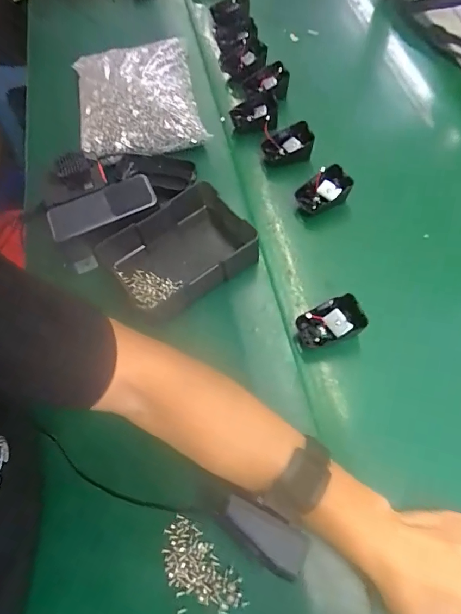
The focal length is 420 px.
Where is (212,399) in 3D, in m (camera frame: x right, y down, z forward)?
(-0.013, 0.070, 0.320)

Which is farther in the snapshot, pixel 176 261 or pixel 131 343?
pixel 176 261

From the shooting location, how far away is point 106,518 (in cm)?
38.8

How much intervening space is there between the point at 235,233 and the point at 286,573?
0.37 meters

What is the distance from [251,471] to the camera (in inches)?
12.78

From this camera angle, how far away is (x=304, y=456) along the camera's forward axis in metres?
0.33

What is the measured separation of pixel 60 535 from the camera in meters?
0.38

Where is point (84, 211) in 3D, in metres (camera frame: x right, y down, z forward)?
(-0.178, -0.116, 0.516)

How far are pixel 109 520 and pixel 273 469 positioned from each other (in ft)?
0.56

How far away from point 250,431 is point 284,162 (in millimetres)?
396

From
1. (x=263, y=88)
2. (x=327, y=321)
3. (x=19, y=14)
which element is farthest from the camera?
(x=19, y=14)

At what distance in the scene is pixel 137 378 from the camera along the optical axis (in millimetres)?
313

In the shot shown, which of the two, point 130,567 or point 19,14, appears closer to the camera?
point 130,567

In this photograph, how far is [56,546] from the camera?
378 mm

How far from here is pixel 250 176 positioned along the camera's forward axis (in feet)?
1.94

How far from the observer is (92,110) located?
57.9 cm

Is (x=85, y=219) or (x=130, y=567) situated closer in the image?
(x=130, y=567)

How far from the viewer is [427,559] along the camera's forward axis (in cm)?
31.4

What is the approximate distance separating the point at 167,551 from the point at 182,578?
0.03m

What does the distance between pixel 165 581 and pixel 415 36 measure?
848 mm

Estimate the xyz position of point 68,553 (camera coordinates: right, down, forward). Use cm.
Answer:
(-14.4, 22.0, 37.7)

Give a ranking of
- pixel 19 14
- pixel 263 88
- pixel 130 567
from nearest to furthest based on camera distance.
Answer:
pixel 130 567, pixel 263 88, pixel 19 14
